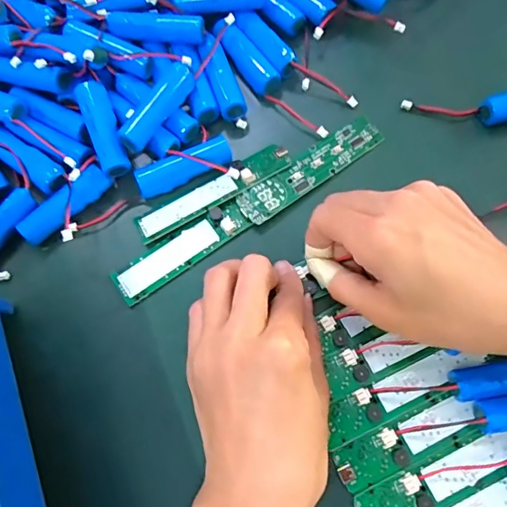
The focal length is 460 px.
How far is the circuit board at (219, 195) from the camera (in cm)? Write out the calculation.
Edges: (140, 232), (287, 150)
True size: about 11.6 cm
Apparent size = sqrt((287 - 140)^2 + (232 - 150)^2) = 168 px
Depth = focal length * true size / apparent size = 460 * 11.6 / 168 = 31.8 cm
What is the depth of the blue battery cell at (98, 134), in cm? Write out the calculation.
Edges: (85, 81), (120, 175)
True size: about 6.9 cm
Apparent size = sqrt((120 - 85)^2 + (175 - 81)^2) = 100 px
Depth = focal length * true size / apparent size = 460 * 6.9 / 100 = 31.7 cm
